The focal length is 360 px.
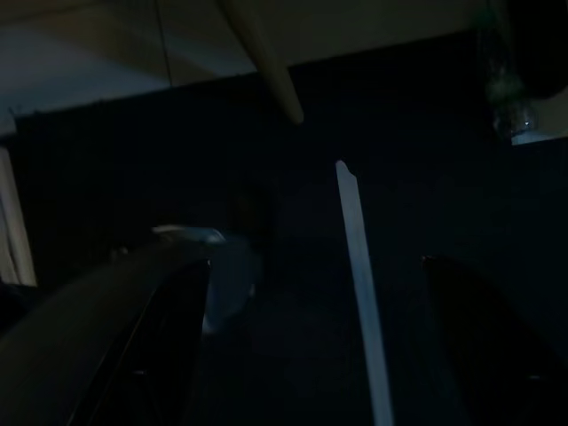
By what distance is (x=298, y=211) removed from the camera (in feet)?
2.00

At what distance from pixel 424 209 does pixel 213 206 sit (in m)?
0.36

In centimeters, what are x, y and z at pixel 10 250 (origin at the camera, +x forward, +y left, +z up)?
(65.3, 50.7, -7.7)

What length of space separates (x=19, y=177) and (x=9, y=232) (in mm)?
103

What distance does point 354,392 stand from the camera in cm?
61.5

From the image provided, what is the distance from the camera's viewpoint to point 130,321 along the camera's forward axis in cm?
7.5

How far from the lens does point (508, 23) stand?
0.56 meters

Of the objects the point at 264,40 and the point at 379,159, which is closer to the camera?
the point at 264,40

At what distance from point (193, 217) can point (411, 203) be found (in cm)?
37.1

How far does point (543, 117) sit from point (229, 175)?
51.5 cm

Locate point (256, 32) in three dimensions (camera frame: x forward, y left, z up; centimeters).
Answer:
(33.6, 2.7, 16.7)

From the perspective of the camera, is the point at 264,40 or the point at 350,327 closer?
the point at 264,40

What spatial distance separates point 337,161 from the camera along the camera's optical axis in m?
0.60

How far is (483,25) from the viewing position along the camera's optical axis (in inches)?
21.56

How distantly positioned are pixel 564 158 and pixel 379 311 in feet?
1.26

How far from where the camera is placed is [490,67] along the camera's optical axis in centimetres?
53.6

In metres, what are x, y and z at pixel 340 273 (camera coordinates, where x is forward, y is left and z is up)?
(0.608, -0.094, -0.111)

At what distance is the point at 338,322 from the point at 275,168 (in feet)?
0.94

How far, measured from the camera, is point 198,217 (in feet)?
2.04

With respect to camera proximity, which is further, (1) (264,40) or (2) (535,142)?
(2) (535,142)

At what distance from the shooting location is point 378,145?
59.1 cm
